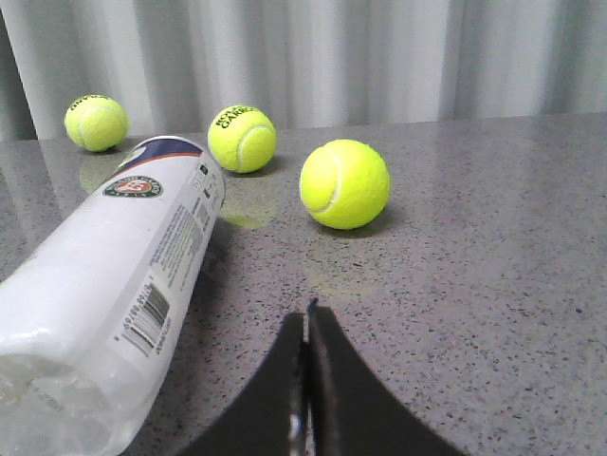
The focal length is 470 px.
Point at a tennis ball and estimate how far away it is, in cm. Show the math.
Pixel: (344, 180)
Endpoints: (300, 180), (389, 188)
Size in the image = √((389 − 300)² + (188 − 180)²) = 89 px
Actual size ≈ 6.5 cm
Depth = focal length × actual size ÷ size in the image = 470 × 6.5 ÷ 89 = 34.3 cm
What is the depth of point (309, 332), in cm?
10.0
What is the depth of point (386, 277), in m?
0.287
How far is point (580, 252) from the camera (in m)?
0.306
